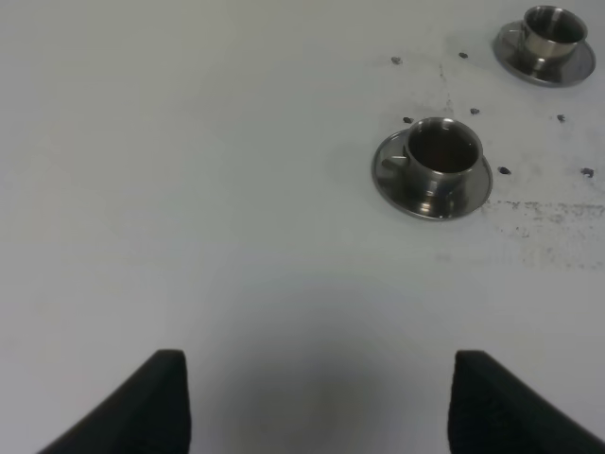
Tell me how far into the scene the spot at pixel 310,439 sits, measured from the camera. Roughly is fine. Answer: 14 in.
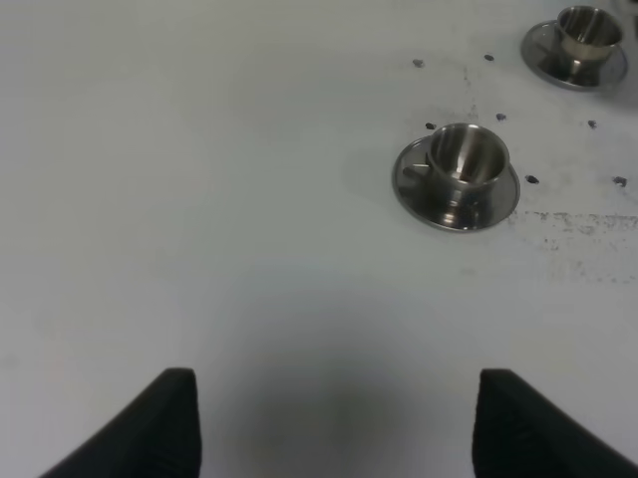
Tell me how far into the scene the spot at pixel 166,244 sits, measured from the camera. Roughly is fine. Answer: 17 in.
